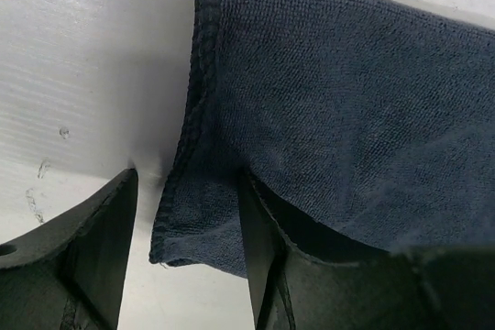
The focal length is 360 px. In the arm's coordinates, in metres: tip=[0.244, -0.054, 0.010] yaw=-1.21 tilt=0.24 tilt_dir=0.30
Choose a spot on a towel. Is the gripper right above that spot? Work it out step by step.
Towel: pixel (349, 93)
Going straight down, the gripper lands at: (188, 172)
Offset right in the image: about 0.057 m
Offset up in the image: about 0.040 m
Image right, in the arm's axes = (cos(yaw), sin(yaw)) = (cos(-1.21), sin(-1.21)) = (0.353, -0.936)
Image up, in the arm's axes = (-sin(yaw), cos(yaw)) = (0.936, 0.353)
Move = offset right * image right + offset up * image up = 0.057 * (0.353, -0.936) + 0.040 * (0.936, 0.353) = (0.058, -0.039) m
New position = tip + move = (0.244, -0.054) + (0.058, -0.039) = (0.302, -0.093) m
Length of the move = sqrt(0.058^2 + (-0.039)^2) = 0.070 m
Lined up (within 0.02 m)? 0.070 >= 0.02, so no
